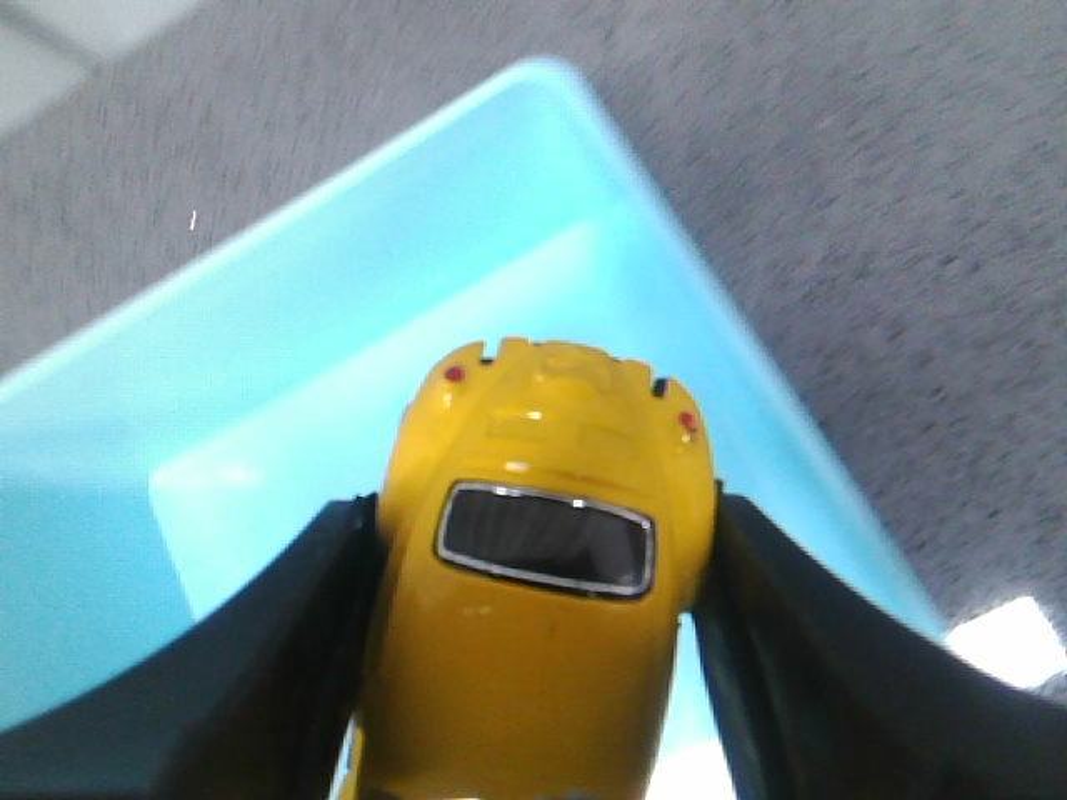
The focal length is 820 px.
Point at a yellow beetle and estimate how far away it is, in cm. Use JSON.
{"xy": [546, 504], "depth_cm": 10.0}
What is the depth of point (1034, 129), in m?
0.289
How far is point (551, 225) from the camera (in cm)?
31.0
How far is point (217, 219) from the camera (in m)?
0.360
